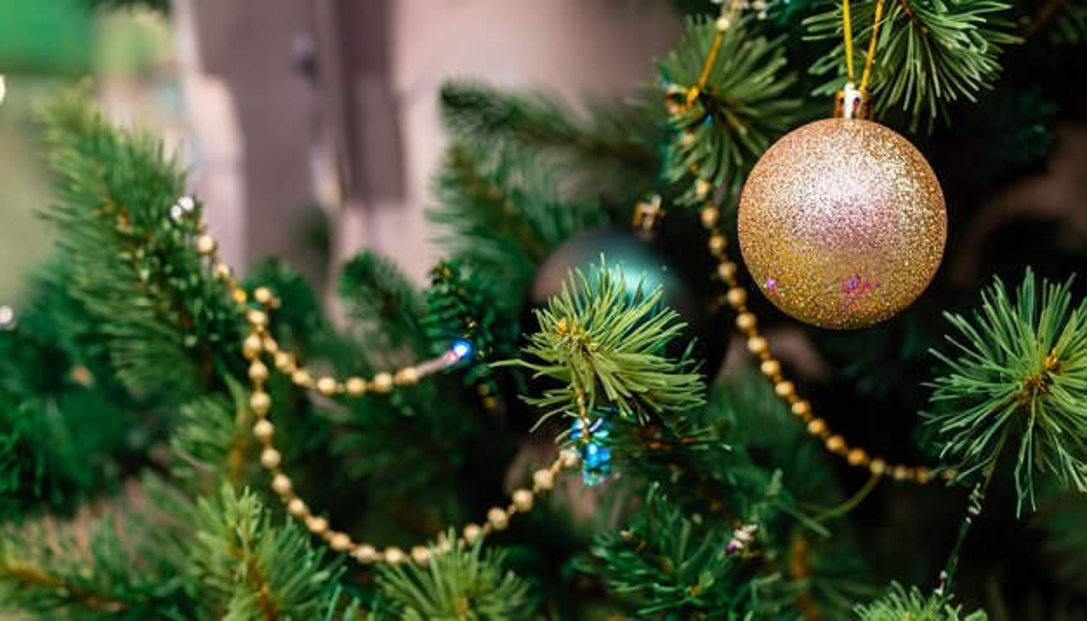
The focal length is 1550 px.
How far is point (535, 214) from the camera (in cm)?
73.9
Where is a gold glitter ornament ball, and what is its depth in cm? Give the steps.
Position in the image: (843, 222)
Edges: (822, 326), (862, 120)
Span in the image = √((862 - 822)² + (326 - 120)²) = 210 px
Real span ≈ 6.9 cm
Distance from the camera = focal length · real span / span in the image = 1550 · 6.9 / 210 = 50.9 cm
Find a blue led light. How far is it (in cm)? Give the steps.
Position in the image: (592, 450)
Edges: (591, 422), (598, 484)
Span in the image = √((598 - 591)² + (484 - 422)²) = 62 px
Real span ≈ 2.3 cm
Distance from the camera = focal length · real span / span in the image = 1550 · 2.3 / 62 = 57.5 cm
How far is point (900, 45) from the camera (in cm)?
53.4
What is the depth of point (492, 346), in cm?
60.0
